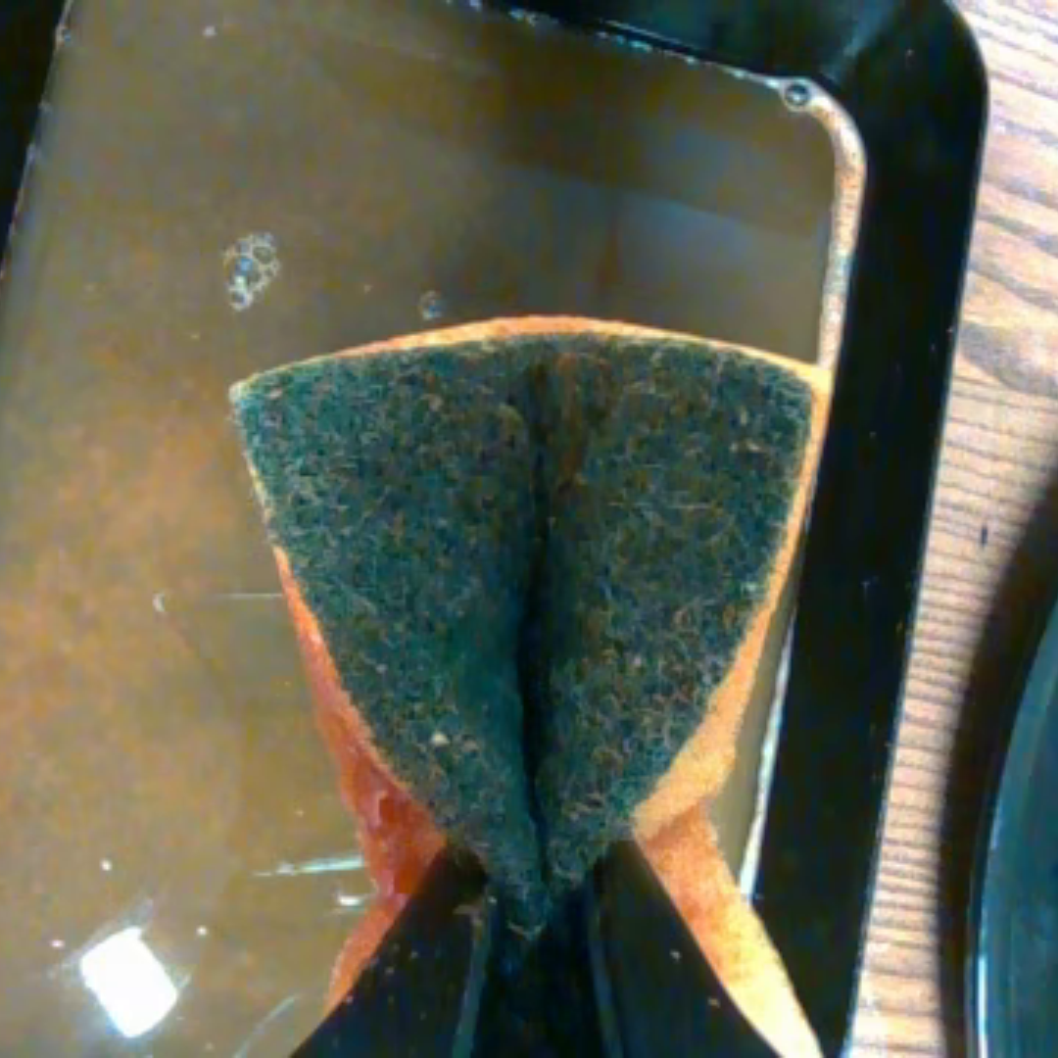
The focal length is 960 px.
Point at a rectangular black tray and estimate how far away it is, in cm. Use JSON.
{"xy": [886, 48], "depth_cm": 18.9}
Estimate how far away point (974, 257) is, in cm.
22.4
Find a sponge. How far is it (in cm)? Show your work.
Pixel: (533, 474)
Endpoints: (518, 926), (532, 318)
Size in the image = √((532 − 518)² + (926 − 318)²) = 608 px
Physical size ≈ 5.6 cm
Distance from the camera = focal length × physical size ÷ size in the image = 960 × 5.6 ÷ 608 = 8.8 cm
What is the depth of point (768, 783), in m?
0.20
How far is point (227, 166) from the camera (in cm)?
19.1
